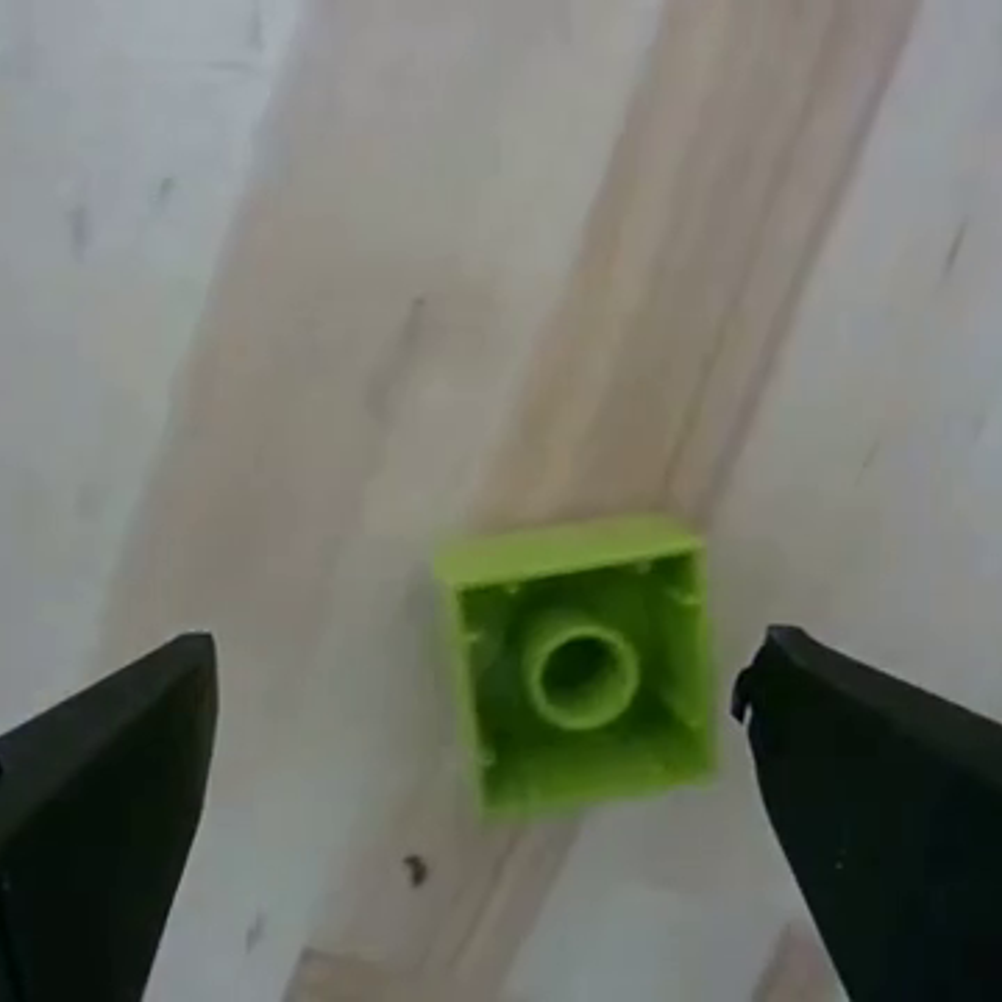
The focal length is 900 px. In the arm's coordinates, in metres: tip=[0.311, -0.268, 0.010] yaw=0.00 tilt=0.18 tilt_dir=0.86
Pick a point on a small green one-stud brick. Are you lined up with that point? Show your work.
Small green one-stud brick: at (571, 597)
Going straight down, the gripper lands at: (468, 643)
Gap right in the image ≈ 0.014 m
Gap up in the image ≈ 0.006 m
Image right, in the arm's axes = (cos(yaw), sin(yaw)) = (cos(0.00), sin(0.00)) = (1.000, 0.000)
Image up, in the arm's axes = (-sin(yaw), cos(yaw)) = (0.000, 1.000)
Move = gap right × image right + gap up × image up = 0.014 × (1.000, 0.000) + 0.006 × (0.000, 1.000) = (0.014, 0.006) m
New position = tip + move = (0.311, -0.268) + (0.014, 0.006) = (0.325, -0.262) m
Distance to move = √(0.014² + 0.006²) = 0.015 m
Lined up (within 0.02 m)? 0.015 < 0.02, so yes
